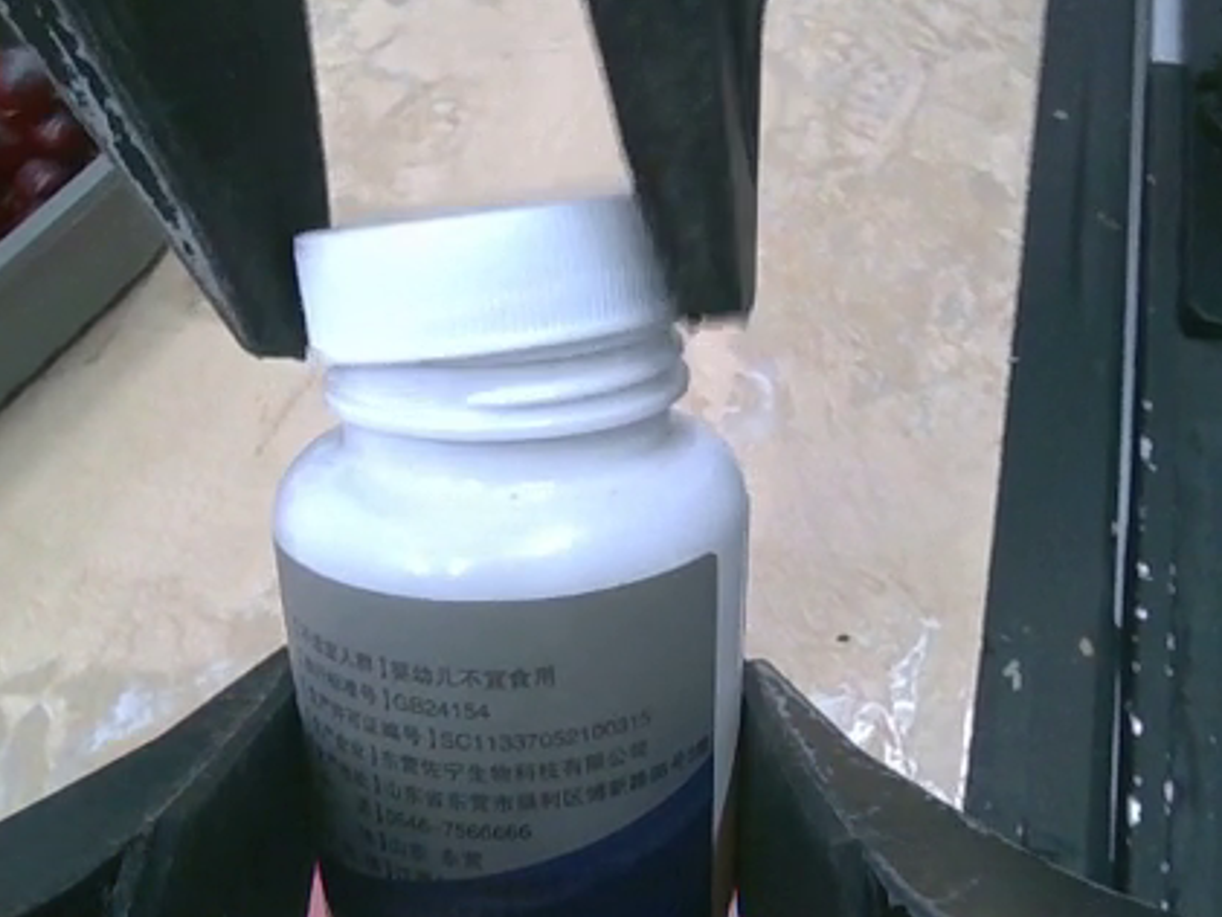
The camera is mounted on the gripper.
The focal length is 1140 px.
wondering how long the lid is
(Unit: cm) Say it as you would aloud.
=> three centimetres
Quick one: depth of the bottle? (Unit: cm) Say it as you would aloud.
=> ten centimetres
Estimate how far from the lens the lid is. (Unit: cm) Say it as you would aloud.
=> ten centimetres
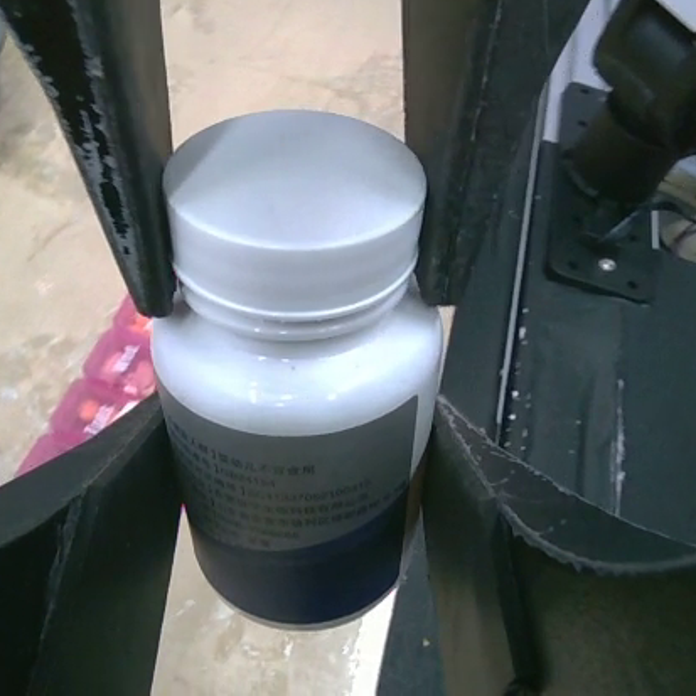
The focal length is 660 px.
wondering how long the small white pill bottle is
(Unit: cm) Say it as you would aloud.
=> ten centimetres
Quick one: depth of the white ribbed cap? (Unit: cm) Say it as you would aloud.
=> nine centimetres
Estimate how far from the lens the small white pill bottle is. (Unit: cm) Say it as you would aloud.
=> nine centimetres
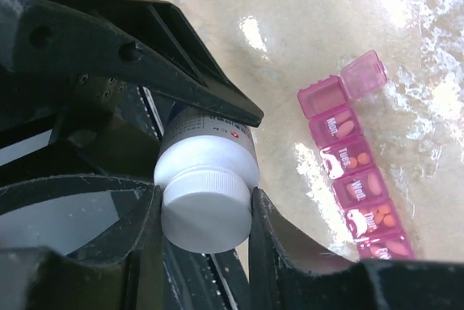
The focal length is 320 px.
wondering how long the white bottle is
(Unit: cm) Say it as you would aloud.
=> six centimetres
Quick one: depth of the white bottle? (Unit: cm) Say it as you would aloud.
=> thirteen centimetres
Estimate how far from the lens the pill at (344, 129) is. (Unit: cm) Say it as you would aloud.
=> twenty-seven centimetres
